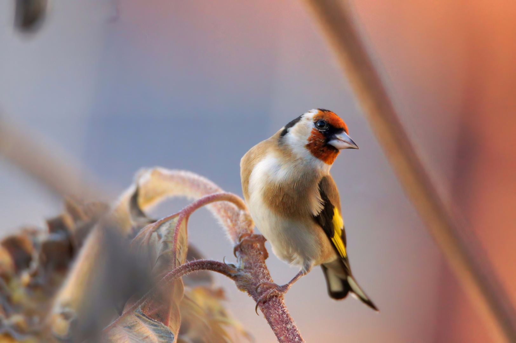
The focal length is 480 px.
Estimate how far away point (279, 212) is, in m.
0.216
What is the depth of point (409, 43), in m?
0.315
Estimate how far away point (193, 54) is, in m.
0.313
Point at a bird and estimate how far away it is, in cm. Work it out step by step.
Pixel: (302, 199)
Endpoints: (289, 122), (331, 297)
Apparent size = sqrt((331 - 289)^2 + (297 - 122)^2) = 180 px
Physical size: about 8.3 cm
Distance from the camera = focal length * physical size / apparent size = 480 * 8.3 / 180 = 22.1 cm
